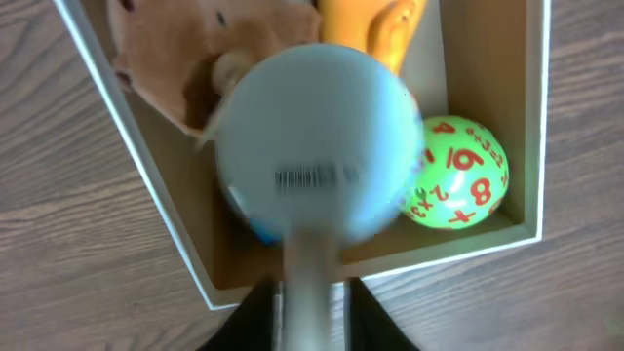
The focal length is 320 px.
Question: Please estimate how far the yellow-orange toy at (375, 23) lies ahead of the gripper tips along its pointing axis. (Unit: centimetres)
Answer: 10.0 centimetres

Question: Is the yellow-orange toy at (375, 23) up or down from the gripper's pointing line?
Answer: Up

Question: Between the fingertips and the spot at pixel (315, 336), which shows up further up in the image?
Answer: The fingertips

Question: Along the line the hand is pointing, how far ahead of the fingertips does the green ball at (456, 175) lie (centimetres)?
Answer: 6.8 centimetres

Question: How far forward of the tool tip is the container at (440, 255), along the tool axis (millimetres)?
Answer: 62 millimetres

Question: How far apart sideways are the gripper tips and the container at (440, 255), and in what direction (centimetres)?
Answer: Right by 6.8 centimetres

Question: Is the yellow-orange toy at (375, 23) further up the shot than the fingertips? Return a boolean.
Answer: True

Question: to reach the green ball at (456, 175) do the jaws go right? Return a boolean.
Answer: True

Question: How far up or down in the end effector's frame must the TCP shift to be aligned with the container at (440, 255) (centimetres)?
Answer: Down by 4.0 centimetres

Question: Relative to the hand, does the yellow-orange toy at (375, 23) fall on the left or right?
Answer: Right

